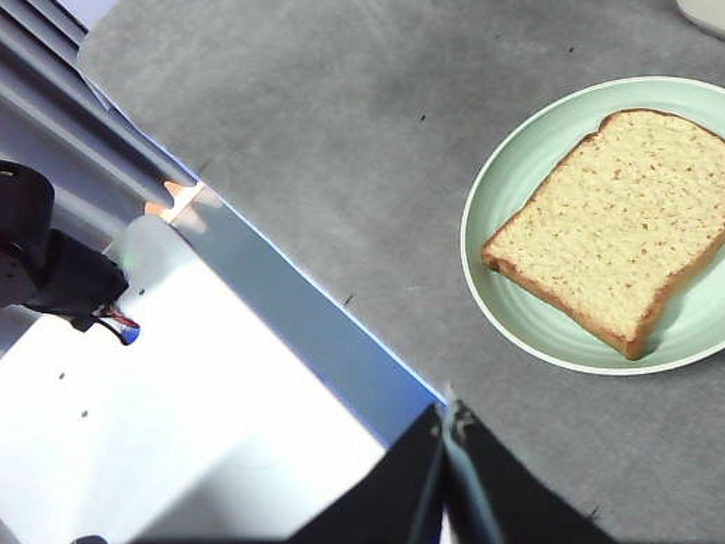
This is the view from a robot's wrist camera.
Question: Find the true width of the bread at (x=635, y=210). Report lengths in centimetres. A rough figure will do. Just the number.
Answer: 11

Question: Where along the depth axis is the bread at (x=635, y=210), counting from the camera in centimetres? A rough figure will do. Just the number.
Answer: 37

